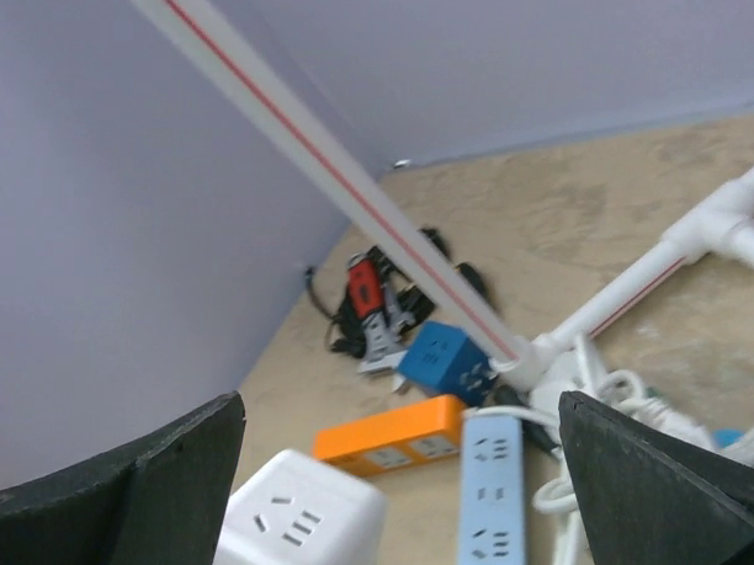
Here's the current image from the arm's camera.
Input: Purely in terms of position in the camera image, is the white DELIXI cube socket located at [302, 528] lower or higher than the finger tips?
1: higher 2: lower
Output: 2
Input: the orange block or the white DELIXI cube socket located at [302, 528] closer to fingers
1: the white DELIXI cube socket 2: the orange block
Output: 1
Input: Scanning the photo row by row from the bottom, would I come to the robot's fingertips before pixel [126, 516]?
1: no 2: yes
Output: 1
